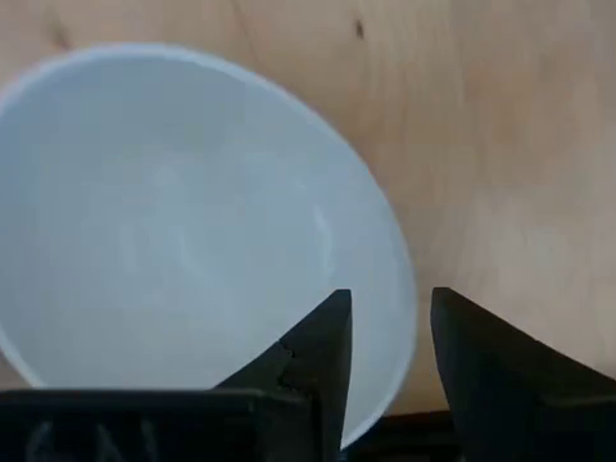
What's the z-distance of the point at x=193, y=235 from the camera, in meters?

about 0.197 meters

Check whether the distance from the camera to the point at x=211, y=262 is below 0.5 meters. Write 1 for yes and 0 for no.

1

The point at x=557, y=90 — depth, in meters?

about 0.149 meters

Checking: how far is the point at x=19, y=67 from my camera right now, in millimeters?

about 199 millimeters

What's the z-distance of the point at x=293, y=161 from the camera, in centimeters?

about 17.4 centimeters

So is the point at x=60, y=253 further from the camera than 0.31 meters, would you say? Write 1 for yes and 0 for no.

0

